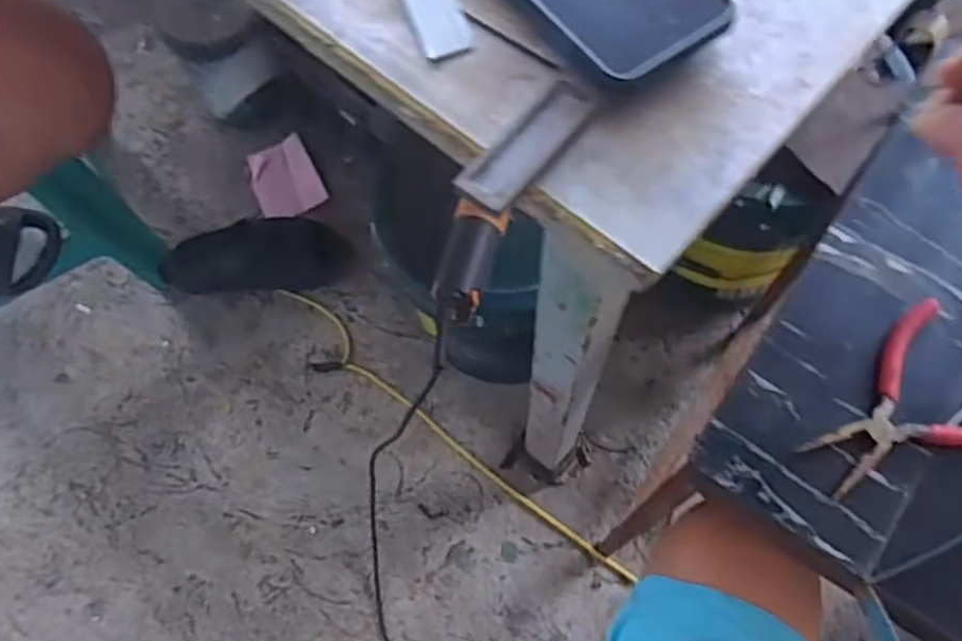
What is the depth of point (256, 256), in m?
1.196
